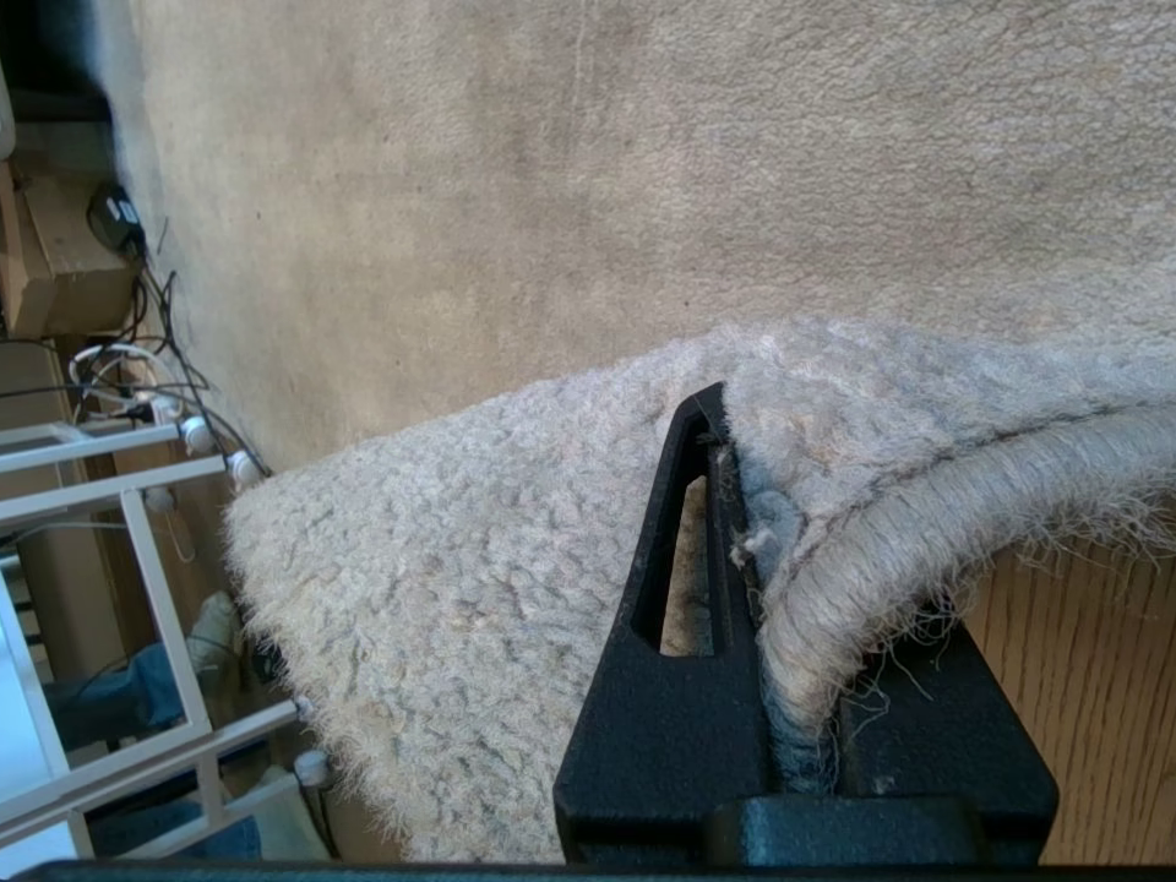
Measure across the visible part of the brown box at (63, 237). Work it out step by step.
True size ≈ 29.7 cm
Edges: (59, 171), (70, 334)
Size in pixels = √((70 - 59)² + (334 - 171)²) = 163 px
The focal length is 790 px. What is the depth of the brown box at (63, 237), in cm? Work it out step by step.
Distance from the camera = focal length × true size / size in pixels = 790 × 29.7 / 163 = 143.9 cm
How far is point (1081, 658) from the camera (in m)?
0.32
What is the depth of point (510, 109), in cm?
51.5
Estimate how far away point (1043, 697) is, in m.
0.34
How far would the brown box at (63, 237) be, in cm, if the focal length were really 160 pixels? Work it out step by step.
Distance from the camera = focal length × true size / size in pixels = 160 × 29.7 / 163 = 29.2 cm
